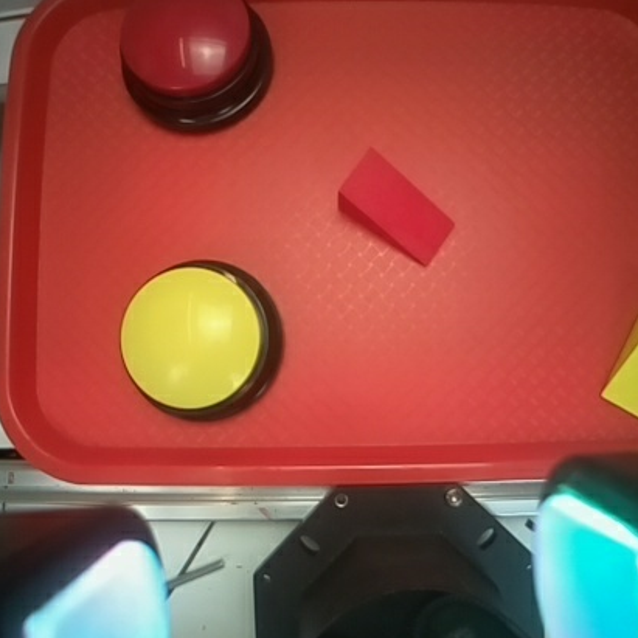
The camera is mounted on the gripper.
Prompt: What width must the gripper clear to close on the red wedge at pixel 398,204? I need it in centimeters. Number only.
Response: 3.2

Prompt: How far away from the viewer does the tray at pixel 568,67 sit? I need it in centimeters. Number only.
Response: 29.4

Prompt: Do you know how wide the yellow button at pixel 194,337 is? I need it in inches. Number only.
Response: 2.8

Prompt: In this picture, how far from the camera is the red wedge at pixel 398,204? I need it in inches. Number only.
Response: 10.7

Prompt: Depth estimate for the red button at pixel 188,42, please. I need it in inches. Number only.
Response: 10.1

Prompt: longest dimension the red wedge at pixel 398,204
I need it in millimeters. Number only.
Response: 64

